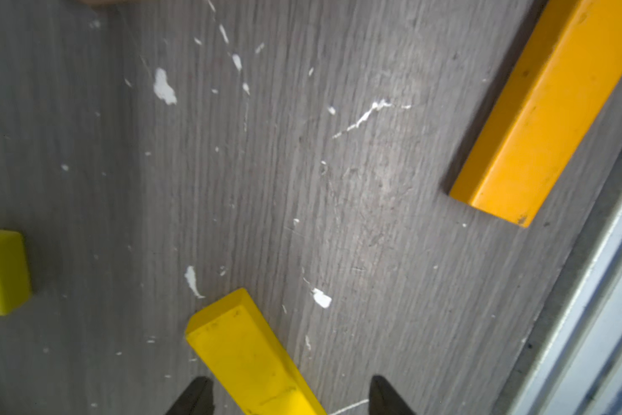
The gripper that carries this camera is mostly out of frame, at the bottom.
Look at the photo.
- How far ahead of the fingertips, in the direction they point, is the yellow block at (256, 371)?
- 1.0 inches along the approach axis.
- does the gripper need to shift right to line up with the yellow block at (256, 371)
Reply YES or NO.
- NO
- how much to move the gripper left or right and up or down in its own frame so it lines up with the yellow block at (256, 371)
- It's 0.5 inches to the left and 0.8 inches down in the gripper's frame.
